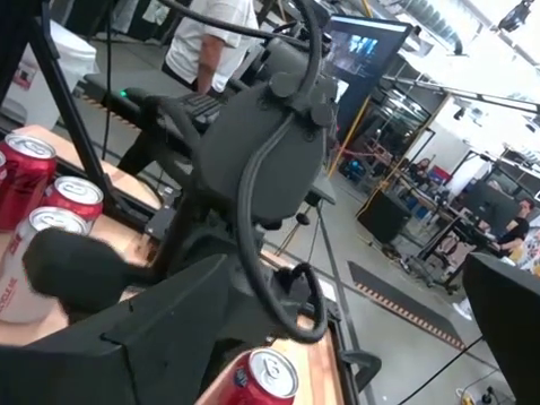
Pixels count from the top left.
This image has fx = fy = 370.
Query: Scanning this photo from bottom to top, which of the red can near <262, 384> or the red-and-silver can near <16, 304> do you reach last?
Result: the red-and-silver can
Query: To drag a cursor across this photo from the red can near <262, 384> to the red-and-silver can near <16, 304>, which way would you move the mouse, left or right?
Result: left
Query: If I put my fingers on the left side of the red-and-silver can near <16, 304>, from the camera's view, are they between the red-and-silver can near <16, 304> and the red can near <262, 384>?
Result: no
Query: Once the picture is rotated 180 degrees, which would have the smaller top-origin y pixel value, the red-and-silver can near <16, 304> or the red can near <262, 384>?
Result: the red can
